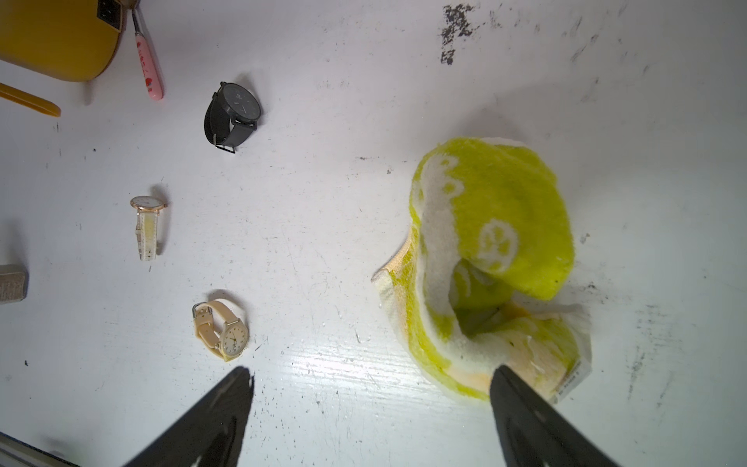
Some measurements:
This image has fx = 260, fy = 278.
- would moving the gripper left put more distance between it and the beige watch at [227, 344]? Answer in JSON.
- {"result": false}
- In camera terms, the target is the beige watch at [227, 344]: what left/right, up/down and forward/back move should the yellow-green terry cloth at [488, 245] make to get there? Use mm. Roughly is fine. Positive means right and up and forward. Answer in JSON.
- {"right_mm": -203, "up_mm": -105, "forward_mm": 158}
